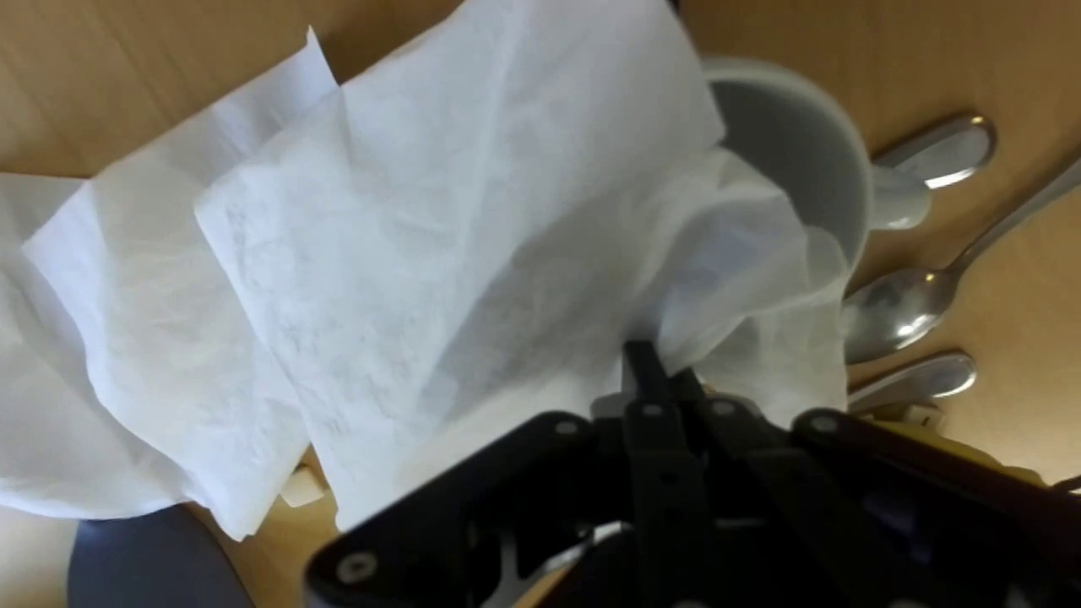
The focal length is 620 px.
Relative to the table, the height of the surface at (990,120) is 0mm.
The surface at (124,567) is 15mm above the table.
